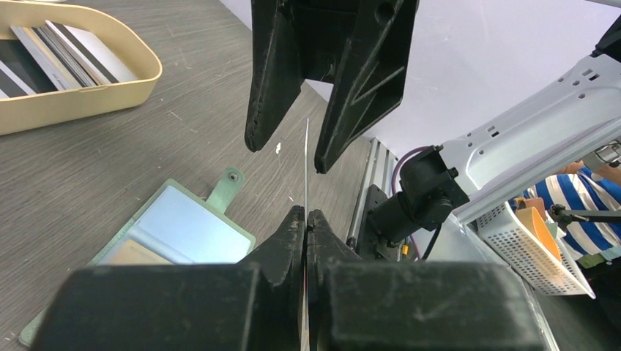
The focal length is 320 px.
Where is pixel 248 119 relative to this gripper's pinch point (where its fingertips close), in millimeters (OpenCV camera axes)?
(-30, -49, 18)

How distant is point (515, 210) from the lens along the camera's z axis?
2.487 ft

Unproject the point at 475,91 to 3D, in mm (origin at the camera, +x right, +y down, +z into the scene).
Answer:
(343, -178, 652)

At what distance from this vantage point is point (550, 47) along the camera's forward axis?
580 mm

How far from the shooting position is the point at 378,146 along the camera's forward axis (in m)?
0.738

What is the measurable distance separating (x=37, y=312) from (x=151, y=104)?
0.231 m

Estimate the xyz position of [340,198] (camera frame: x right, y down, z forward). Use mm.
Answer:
(46, 32, 489)

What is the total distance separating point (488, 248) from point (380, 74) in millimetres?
774

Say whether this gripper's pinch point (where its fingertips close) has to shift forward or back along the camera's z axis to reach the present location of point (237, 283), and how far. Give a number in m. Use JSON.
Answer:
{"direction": "back", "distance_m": 0.116}

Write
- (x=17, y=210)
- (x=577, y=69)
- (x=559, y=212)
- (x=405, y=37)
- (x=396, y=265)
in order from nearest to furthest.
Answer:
1. (x=396, y=265)
2. (x=405, y=37)
3. (x=17, y=210)
4. (x=577, y=69)
5. (x=559, y=212)

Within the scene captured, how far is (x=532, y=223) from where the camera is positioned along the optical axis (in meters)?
0.740

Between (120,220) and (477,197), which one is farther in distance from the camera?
(477,197)

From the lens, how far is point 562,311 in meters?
0.871

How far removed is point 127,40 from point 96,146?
136 millimetres

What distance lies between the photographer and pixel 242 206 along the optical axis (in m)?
0.347

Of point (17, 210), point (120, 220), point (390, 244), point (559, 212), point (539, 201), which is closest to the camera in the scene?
point (17, 210)

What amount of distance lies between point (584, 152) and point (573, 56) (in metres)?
0.187

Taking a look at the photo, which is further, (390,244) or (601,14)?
(601,14)

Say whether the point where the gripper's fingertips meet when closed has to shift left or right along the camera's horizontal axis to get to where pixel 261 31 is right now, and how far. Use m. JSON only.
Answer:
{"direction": "left", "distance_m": 0.023}

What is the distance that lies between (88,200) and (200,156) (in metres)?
0.124

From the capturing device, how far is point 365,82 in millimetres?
169

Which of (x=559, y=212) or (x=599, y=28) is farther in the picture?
(x=559, y=212)

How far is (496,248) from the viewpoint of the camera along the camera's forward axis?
79.4 cm

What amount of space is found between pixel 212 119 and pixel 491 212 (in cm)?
71.7

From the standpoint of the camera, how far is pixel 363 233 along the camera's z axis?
449mm

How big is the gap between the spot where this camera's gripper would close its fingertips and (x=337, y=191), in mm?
348

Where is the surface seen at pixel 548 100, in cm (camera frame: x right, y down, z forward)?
(26.3, -8.5, 34.5)
